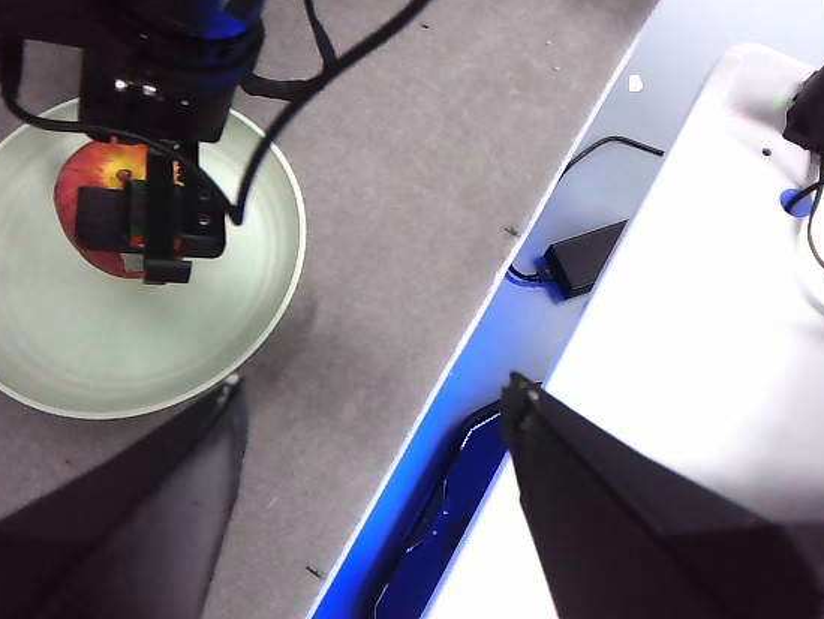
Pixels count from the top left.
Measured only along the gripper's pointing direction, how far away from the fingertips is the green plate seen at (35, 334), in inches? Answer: Approx. 8.9 in.
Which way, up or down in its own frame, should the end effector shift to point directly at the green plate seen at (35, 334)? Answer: Down.
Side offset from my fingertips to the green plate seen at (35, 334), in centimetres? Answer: 18.9 cm to the left.
